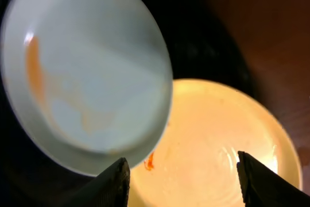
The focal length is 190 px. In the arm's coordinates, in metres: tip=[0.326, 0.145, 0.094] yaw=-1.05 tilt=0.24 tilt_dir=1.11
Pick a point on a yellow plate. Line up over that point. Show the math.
Yellow plate: at (227, 132)
Where the gripper would land: (192, 114)
Gap right in the picture: about 0.037 m
Gap up in the picture: about -0.019 m
Picture right, in the arm's axes = (cos(yaw), sin(yaw)) = (cos(-1.05), sin(-1.05)) = (0.498, -0.867)
Picture up, in the arm's axes = (-sin(yaw), cos(yaw)) = (0.867, 0.498)
Move = gap right * picture right + gap up * picture up = 0.037 * (0.498, -0.867) + (-0.019) * (0.867, 0.498) = (0.002, -0.042) m
Target = tip + move = (0.326, 0.145) + (0.002, -0.042) = (0.328, 0.103) m
Length of the move = sqrt(0.002^2 + (-0.042)^2) = 0.042 m
Lined up before moving (within 0.02 m)? 0.042 >= 0.02, so no
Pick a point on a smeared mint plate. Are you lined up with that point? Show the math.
Smeared mint plate: at (83, 86)
Where the gripper would land: (192, 114)
Gap right in the picture: about -0.119 m
Gap up in the picture: about 0.026 m
Picture right, in the arm's axes = (cos(yaw), sin(yaw)) = (cos(-1.05), sin(-1.05)) = (0.498, -0.867)
Picture up, in the arm's axes = (-sin(yaw), cos(yaw)) = (0.867, 0.498)
Move = gap right * picture right + gap up * picture up = -0.119 * (0.498, -0.867) + 0.026 * (0.867, 0.498) = (-0.037, 0.116) m
Target = tip + move = (0.326, 0.145) + (-0.037, 0.116) = (0.289, 0.261) m
Length of the move = sqrt((-0.037)^2 + 0.116^2) = 0.122 m
Lined up (within 0.02 m)? 0.122 >= 0.02, so no
